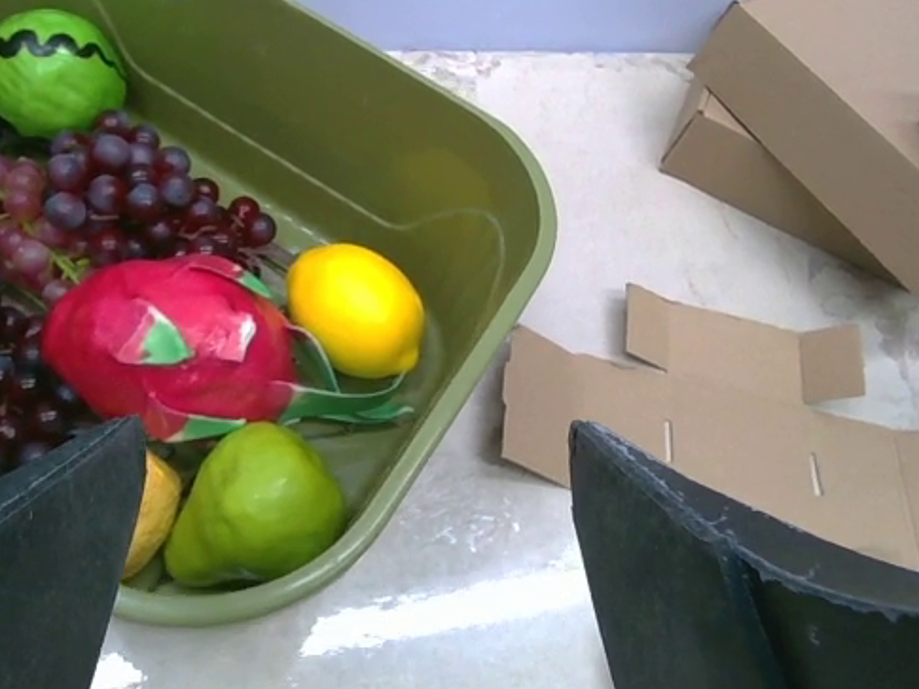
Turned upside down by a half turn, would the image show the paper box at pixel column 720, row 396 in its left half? yes
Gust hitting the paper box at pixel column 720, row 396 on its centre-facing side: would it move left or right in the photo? right
